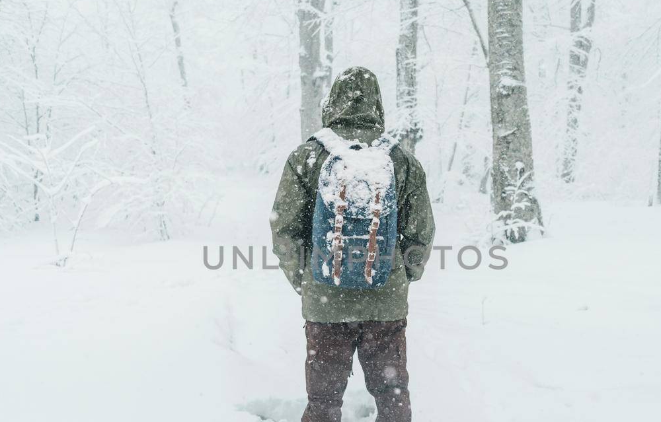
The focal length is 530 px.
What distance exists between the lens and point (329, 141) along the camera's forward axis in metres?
2.44

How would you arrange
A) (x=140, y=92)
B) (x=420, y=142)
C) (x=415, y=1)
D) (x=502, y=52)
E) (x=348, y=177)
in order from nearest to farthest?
(x=348, y=177)
(x=502, y=52)
(x=415, y=1)
(x=140, y=92)
(x=420, y=142)

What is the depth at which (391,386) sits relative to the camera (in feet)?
8.08

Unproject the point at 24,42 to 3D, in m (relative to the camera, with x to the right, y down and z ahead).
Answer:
(-5.56, -3.05, 10.30)

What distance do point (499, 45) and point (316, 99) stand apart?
5.00m

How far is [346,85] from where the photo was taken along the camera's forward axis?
2.50 m

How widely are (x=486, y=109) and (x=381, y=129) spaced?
12242 mm

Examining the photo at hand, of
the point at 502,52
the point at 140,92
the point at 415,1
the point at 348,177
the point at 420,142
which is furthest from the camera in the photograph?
the point at 420,142

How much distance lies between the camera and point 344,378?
2.49m

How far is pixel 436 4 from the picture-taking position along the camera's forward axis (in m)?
10.8

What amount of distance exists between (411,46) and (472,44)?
5105 millimetres

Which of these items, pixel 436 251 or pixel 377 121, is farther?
pixel 436 251

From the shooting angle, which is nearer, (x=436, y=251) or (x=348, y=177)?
(x=348, y=177)

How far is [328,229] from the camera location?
2.34 metres

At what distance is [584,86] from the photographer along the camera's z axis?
52.4ft

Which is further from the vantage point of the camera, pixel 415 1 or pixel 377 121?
pixel 415 1

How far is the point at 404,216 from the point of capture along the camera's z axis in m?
2.59

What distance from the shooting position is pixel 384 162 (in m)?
2.38

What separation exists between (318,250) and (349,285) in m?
0.21

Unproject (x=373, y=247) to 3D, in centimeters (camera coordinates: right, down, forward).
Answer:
(19, 16, 232)

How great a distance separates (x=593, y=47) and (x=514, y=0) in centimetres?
1094

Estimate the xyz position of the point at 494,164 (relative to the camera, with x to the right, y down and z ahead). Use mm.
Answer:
(2054, -576, 6623)

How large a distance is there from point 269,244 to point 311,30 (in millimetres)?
4371
